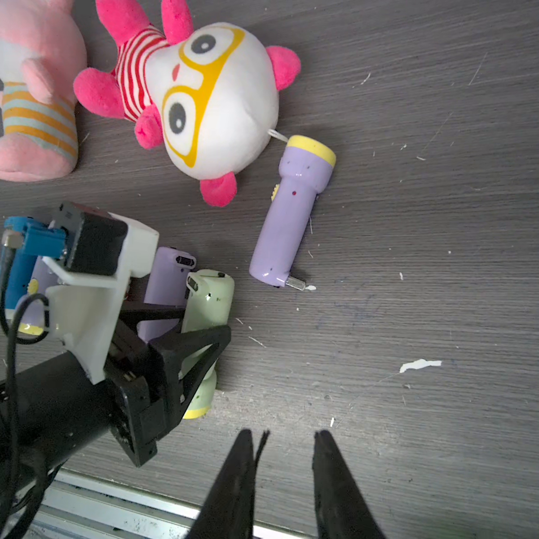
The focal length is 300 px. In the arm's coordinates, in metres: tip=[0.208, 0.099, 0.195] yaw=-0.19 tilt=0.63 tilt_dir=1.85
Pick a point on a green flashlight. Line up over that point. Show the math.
Green flashlight: at (212, 291)
Spot straight below the gripper: (357, 352)
Gap right in the image ~ -0.112 m
Gap up in the image ~ 0.050 m
Image right, in the arm's axes = (cos(yaw), sin(yaw)) = (cos(-0.19), sin(-0.19)) = (0.982, -0.189)
Image up, in the arm's axes = (-sin(yaw), cos(yaw)) = (0.189, 0.982)
Move = gap right * image right + gap up * image up = -0.112 * (0.982, -0.189) + 0.050 * (0.189, 0.982) = (-0.101, 0.070) m
Target = tip + move = (0.208, 0.099) + (-0.101, 0.070) = (0.107, 0.169) m
Length of the move = sqrt((-0.101)**2 + 0.070**2) = 0.123 m
Lined up already (within 0.02 m)? 0.123 >= 0.02, so no
